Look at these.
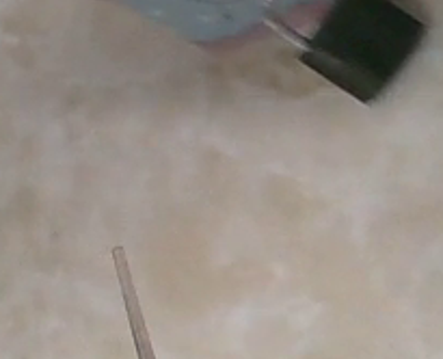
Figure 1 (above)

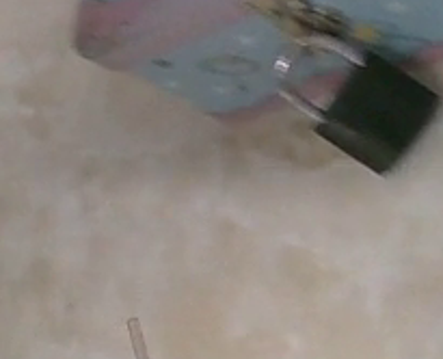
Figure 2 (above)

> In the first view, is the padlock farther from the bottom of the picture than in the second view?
Yes
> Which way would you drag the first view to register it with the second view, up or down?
Down
